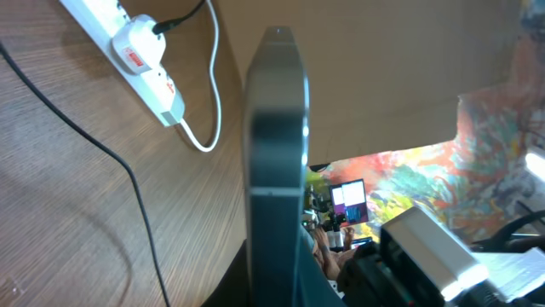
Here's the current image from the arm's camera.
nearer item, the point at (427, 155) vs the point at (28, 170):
the point at (28, 170)
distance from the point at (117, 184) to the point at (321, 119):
702 mm
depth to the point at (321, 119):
908 mm
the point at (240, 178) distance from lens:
708 mm
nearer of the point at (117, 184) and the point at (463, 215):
the point at (117, 184)
